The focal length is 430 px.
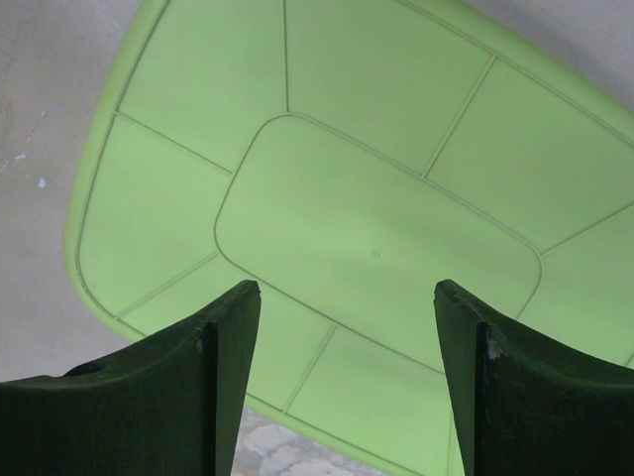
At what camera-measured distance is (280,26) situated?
0.194 meters

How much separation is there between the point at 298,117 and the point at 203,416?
0.146m

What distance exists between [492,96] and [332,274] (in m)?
0.115

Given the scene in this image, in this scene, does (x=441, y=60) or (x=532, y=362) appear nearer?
(x=532, y=362)

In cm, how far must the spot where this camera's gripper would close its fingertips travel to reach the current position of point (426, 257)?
8.0

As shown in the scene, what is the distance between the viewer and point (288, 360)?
9.33 inches

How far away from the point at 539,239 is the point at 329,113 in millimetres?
120

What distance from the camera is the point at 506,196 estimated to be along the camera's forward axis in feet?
0.660

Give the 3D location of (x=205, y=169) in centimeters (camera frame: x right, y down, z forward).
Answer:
(-5.4, -3.4, 21.6)

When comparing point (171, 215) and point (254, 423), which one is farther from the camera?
point (254, 423)

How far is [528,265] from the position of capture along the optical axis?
0.209 metres

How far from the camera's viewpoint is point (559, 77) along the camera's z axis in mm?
185

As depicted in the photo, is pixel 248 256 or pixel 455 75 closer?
pixel 455 75

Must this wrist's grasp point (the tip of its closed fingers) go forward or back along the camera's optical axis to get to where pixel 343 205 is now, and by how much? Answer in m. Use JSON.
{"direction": "forward", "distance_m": 0.064}

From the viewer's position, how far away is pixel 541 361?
74mm

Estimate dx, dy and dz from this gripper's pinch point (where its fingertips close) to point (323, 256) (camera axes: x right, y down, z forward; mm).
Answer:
(-7, -8, 72)

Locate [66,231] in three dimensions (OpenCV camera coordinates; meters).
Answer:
(-0.129, -0.003, 0.230)

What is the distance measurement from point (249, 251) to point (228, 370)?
116 millimetres

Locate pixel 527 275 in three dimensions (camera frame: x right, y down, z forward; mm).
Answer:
(108, 19, 210)

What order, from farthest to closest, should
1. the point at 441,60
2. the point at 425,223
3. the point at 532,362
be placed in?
the point at 425,223, the point at 441,60, the point at 532,362

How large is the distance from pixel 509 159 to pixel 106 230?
0.672 feet

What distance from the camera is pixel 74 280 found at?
9.31 inches

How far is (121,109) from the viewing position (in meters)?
0.212

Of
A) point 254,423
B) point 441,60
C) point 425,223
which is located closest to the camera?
point 441,60

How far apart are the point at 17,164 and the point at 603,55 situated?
1.290 ft

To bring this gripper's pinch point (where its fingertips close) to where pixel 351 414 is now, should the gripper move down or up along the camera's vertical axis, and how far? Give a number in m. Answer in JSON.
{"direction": "down", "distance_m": 0.082}

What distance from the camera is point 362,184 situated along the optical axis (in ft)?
0.686
